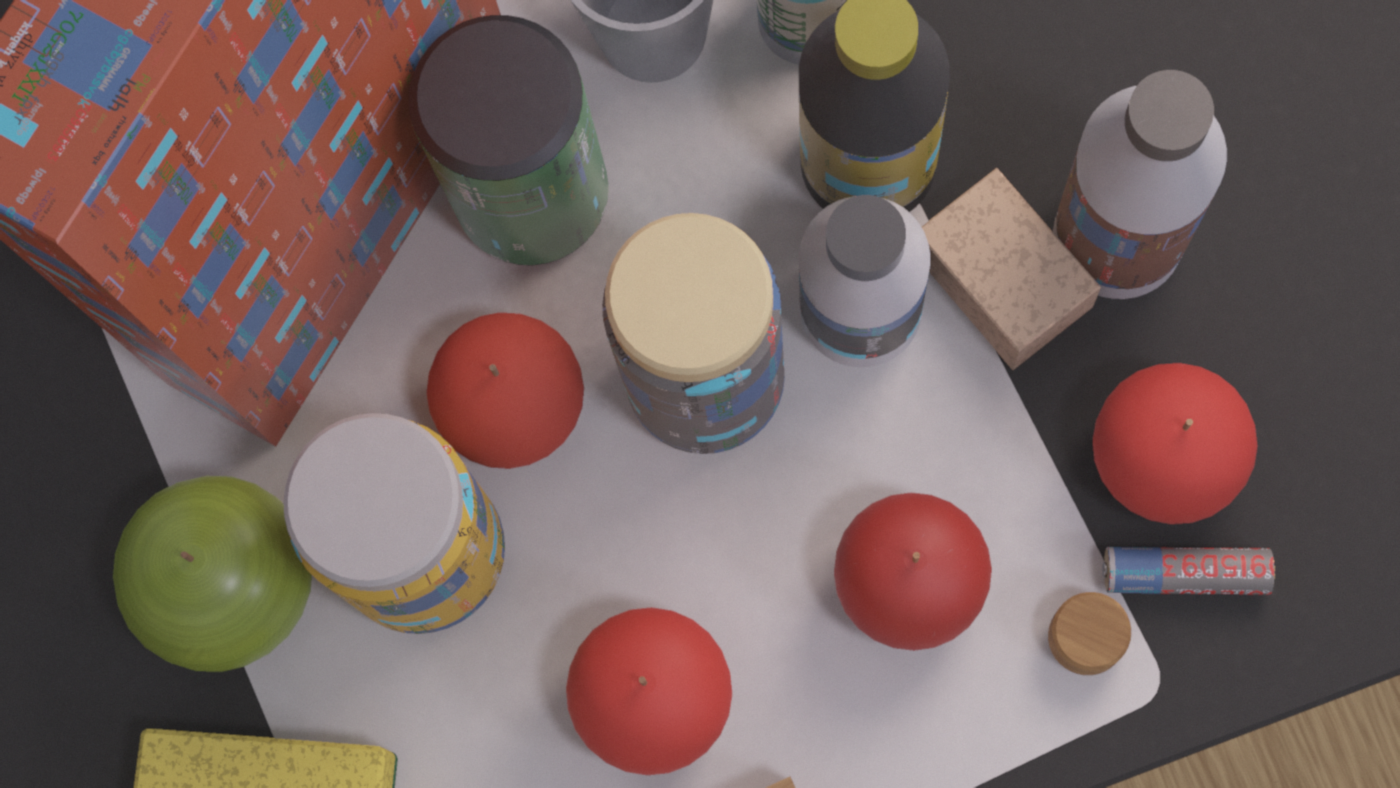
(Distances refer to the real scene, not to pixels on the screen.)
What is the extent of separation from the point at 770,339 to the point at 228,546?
0.224 metres

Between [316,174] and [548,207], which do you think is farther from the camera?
[548,207]

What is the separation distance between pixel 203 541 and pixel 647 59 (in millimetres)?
266

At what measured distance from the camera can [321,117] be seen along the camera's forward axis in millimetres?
850

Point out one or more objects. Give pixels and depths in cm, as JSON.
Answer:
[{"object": "bottle", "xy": [862, 280], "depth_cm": 89.8}, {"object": "battery", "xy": [1188, 570], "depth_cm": 94.4}]

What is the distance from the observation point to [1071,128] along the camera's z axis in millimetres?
1008

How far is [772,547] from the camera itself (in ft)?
3.191

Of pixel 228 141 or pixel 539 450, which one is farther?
pixel 539 450

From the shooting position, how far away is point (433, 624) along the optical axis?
0.948m

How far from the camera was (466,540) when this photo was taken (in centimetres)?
88.0

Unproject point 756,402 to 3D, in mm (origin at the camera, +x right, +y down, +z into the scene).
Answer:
(22, 3, 925)

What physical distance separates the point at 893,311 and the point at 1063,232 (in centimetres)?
9.5

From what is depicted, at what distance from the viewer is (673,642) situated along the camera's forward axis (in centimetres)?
91.0

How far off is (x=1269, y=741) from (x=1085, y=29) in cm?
90.7

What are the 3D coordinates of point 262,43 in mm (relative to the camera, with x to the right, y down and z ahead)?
(-141, -113, 769)

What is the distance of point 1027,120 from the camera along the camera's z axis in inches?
39.74

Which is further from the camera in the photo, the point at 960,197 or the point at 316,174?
the point at 960,197

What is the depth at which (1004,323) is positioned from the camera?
0.956 m
